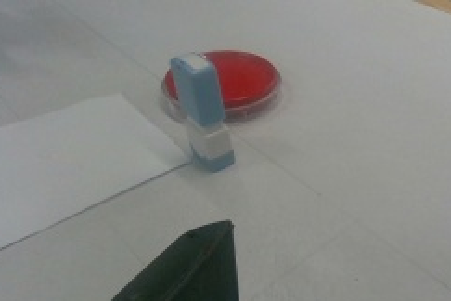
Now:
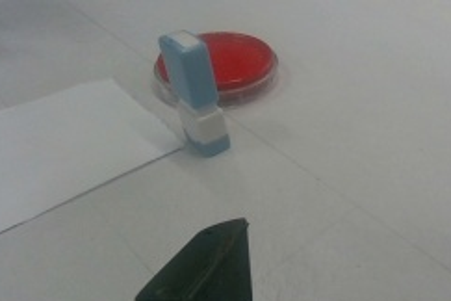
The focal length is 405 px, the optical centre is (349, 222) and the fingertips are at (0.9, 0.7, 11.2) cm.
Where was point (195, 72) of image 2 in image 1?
[204, 92]
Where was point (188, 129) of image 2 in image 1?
[194, 144]
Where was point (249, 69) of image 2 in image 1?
[254, 87]
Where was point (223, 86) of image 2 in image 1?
[229, 103]
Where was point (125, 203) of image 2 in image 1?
[133, 216]
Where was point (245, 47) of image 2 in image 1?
[250, 65]
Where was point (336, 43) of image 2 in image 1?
[338, 63]
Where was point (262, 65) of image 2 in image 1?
[266, 84]
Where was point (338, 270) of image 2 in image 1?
[338, 283]
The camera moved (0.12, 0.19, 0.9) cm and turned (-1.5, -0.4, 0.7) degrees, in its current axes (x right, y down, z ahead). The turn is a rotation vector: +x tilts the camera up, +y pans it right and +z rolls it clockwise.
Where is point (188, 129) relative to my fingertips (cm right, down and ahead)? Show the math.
In image 1: (194, 144)
Lens distortion: small
With the camera's turn undone = (194, 144) rotated by (1.5, 0.4, -0.7) degrees = (195, 135)
Disparity in x = 195 - 188 = 7 px, too small to triangulate
Depth: about 22.0 cm
Right of the camera = (x - centre x) * depth / focal length = (188 - 349) * 22.0 / 405 = -8.7 cm
Down from the camera = (y - centre y) * depth / focal length = (129 - 222) * 22.0 / 405 = -5.1 cm
From the fingertips = (right, down, depth) - fingertips = (-8.7, -5.1, 22.0) - (0.9, 0.7, 11.2) = (-9.6, -5.8, 10.8) cm
Is that point where the fingertips would close? no
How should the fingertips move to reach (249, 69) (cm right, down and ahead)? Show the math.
In image 1: (254, 87)
Lens distortion: small
With the camera's turn undone = (254, 87) rotated by (1.5, 0.4, -0.7) degrees = (254, 77)
Disparity in y = 77 - 69 = 8 px, too small to triangulate
Depth: about 26.2 cm
Right of the camera = (x - centre x) * depth / focal length = (249 - 349) * 26.2 / 405 = -6.5 cm
Down from the camera = (y - centre y) * depth / focal length = (69 - 222) * 26.2 / 405 = -9.9 cm
From the fingertips = (right, down, depth) - fingertips = (-6.5, -9.9, 26.2) - (0.9, 0.7, 11.2) = (-7.4, -10.6, 15.0) cm
Is that point where the fingertips would close? no
